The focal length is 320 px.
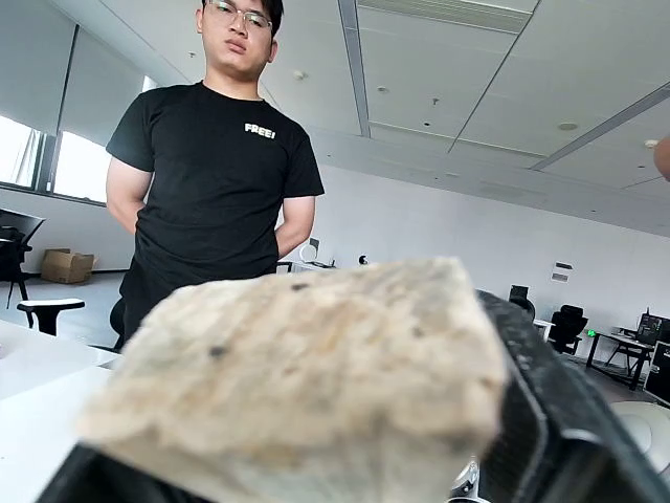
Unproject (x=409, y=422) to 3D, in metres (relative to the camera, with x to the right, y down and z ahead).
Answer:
(0.011, 0.025, 0.054)

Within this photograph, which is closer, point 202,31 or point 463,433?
point 463,433

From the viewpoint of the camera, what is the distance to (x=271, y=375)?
0.062 metres

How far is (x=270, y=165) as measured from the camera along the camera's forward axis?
2.970 feet

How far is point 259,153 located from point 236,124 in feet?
0.310

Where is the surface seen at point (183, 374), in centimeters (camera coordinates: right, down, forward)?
(-3.3, 2.1, 6.4)

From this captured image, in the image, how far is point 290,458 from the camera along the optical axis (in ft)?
0.182

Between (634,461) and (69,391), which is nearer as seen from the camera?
(634,461)

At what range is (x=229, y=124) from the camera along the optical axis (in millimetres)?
867

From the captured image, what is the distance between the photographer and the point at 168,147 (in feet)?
2.751

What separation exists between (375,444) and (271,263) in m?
0.941

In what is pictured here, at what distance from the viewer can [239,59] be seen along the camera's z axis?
2.657 feet

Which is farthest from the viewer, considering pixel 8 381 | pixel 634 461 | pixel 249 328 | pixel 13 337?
pixel 13 337

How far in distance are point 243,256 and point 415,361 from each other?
2.920 ft

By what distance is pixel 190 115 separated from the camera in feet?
2.778

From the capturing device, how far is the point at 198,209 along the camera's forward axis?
2.779 ft

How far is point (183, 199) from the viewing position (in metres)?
0.841

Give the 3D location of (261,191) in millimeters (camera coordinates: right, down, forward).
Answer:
(-243, -230, 901)

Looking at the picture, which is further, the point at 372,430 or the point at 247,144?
the point at 247,144

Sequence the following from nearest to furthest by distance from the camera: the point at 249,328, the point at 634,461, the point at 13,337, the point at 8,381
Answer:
the point at 634,461 → the point at 249,328 → the point at 8,381 → the point at 13,337

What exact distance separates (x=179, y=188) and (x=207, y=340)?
90.4 cm

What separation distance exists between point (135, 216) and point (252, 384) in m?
1.028
